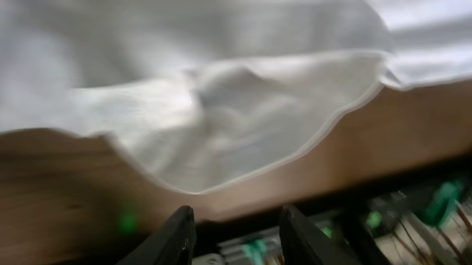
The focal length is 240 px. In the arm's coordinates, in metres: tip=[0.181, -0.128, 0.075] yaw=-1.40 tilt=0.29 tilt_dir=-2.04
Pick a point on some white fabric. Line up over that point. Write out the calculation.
White fabric: at (225, 79)
Spot straight below the gripper: (206, 107)
Error right in the picture ≈ 0.013 m
Error up in the picture ≈ 0.019 m
Picture right, in the arm's axes = (cos(yaw), sin(yaw)) = (cos(-1.40), sin(-1.40)) = (0.170, -0.985)
Picture up, in the arm's axes = (-sin(yaw), cos(yaw)) = (0.985, 0.170)
Move = error right × picture right + error up × picture up = 0.013 × (0.170, -0.985) + 0.019 × (0.985, 0.170) = (0.021, -0.010) m
Goal = tip + move = (0.181, -0.128) + (0.021, -0.010) = (0.202, -0.138) m
Distance to move = √(0.021² + (-0.010)²) = 0.023 m
Lined up before the move (within 0.02 m)? 0.023 ≥ 0.02, so no
